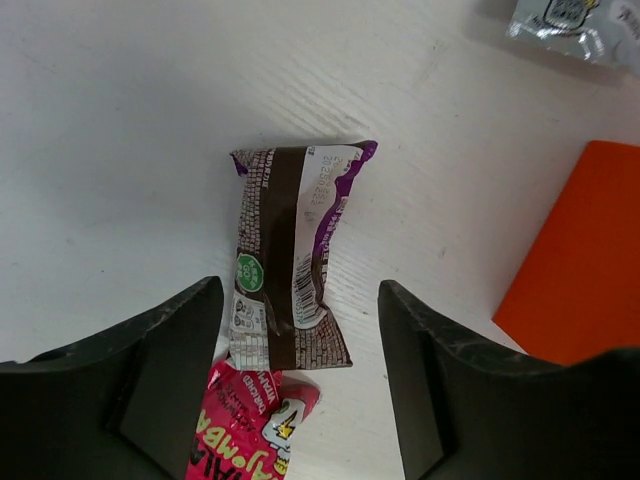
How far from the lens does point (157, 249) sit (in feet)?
0.589

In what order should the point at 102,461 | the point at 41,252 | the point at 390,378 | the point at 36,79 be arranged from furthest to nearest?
the point at 41,252, the point at 36,79, the point at 390,378, the point at 102,461

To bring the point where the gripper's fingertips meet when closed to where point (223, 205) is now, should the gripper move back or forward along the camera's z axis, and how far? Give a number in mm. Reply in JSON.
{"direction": "forward", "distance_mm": 28}

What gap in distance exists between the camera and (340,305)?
0.208 m

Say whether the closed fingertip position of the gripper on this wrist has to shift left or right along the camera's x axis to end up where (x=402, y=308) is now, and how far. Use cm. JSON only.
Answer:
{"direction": "right", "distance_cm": 3.1}

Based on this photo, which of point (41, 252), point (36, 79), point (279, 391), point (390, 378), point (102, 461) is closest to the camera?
point (102, 461)

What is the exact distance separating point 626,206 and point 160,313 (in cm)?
19.8

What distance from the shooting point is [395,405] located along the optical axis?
0.121 meters

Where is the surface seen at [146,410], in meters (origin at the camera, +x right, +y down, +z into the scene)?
(-0.037, 0.037, 0.086)

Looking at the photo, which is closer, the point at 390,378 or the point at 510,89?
the point at 390,378

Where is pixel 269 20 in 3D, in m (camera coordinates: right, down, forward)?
(-0.017, -0.089, 0.155)

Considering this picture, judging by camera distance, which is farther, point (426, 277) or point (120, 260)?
point (426, 277)

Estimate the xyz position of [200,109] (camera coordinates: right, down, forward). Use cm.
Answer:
(-4.6, -5.6, 16.2)

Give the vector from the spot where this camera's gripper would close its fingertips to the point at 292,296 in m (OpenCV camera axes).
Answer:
(-0.003, 0.005, 0.017)

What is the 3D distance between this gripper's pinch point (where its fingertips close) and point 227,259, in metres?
0.052

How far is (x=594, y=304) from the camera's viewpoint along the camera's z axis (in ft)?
0.578

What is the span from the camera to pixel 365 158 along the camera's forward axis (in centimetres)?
16.6

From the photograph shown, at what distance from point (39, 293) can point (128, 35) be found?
0.391 feet

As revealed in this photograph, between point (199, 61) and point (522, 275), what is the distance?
0.641 ft

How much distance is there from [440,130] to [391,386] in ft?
0.392

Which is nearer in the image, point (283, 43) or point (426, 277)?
point (283, 43)

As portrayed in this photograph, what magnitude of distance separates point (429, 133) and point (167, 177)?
0.120 meters

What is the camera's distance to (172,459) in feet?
0.333

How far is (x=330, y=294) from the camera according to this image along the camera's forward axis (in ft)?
0.672

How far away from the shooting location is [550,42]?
6.22 inches

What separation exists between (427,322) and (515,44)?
0.147 m

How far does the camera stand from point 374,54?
0.166 metres
